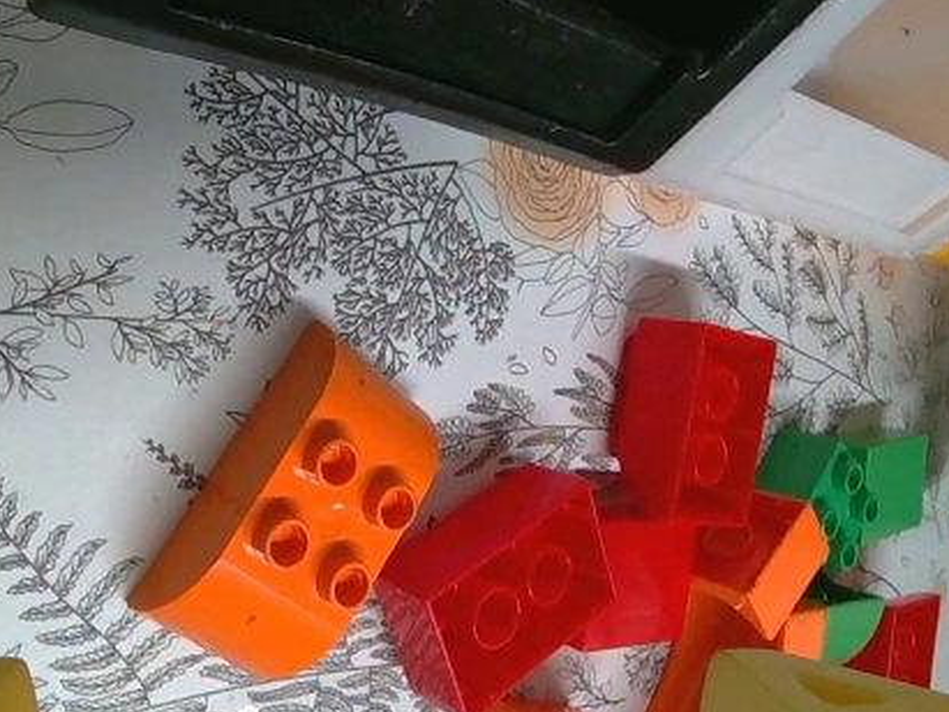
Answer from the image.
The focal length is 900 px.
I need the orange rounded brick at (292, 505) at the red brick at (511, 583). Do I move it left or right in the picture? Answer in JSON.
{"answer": "right"}
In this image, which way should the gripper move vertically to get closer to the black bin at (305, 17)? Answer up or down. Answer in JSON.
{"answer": "up"}
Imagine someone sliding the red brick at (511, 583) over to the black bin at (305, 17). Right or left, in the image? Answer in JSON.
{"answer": "left"}
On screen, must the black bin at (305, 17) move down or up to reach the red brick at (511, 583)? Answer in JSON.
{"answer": "down"}
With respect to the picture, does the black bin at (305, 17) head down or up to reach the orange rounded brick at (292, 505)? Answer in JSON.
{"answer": "down"}
